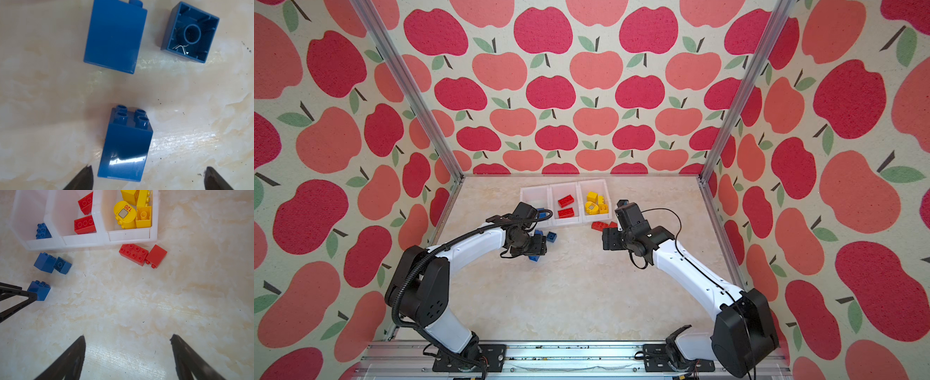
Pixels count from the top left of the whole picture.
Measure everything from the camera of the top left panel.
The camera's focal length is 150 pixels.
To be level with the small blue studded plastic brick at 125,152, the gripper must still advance 13 millimetres.
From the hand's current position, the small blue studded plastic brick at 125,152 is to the left.
